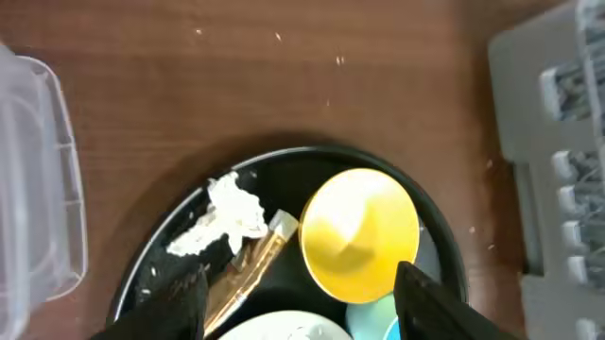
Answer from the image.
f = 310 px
Depth-wise, along the approach, the black tray near (x=285, y=174) lies in front of the fingers by 8 in.
Only counting the approach direction, the yellow bowl near (x=360, y=230) is forward of the fingertip plane by 8 in.
